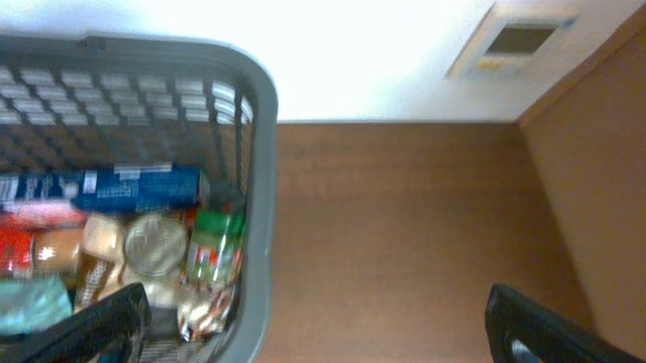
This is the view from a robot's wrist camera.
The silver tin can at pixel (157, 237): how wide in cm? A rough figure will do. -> 7
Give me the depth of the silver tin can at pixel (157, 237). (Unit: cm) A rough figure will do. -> 40
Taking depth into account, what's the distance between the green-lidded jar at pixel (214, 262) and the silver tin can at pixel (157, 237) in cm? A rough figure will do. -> 8
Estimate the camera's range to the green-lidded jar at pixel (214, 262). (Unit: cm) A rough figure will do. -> 40
